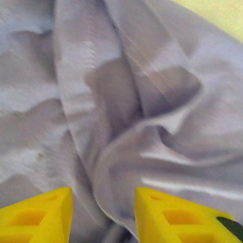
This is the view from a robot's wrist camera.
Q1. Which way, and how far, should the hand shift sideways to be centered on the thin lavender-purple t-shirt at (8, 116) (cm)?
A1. 5.6 left

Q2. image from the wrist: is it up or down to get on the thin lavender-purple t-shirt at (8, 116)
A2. up

